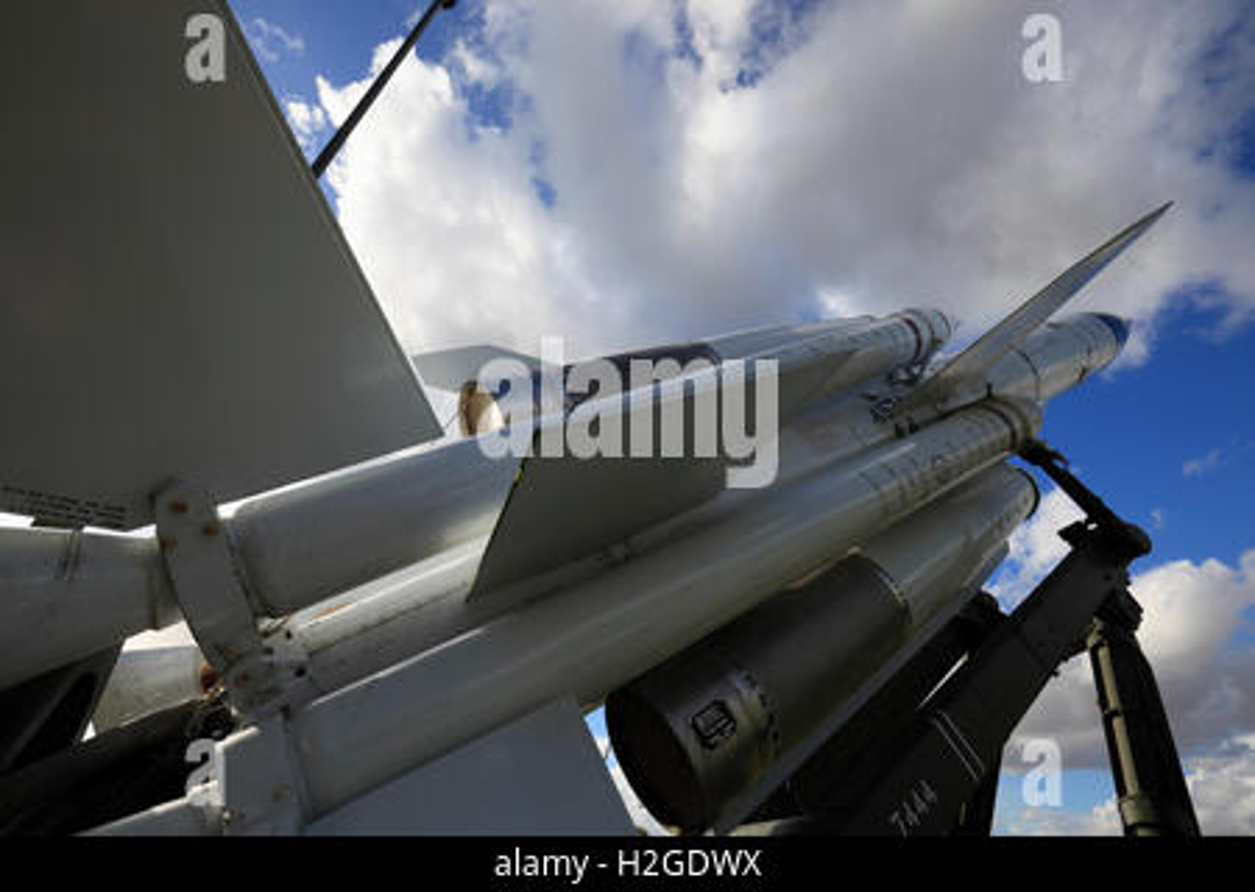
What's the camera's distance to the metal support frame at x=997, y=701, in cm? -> Approx. 173.2 centimetres.
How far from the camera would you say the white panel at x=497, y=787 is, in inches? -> Approx. 42.3 inches.
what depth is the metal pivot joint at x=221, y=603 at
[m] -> Approx. 1.154 metres.
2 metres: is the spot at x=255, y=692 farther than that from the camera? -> No.
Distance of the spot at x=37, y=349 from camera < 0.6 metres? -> No.
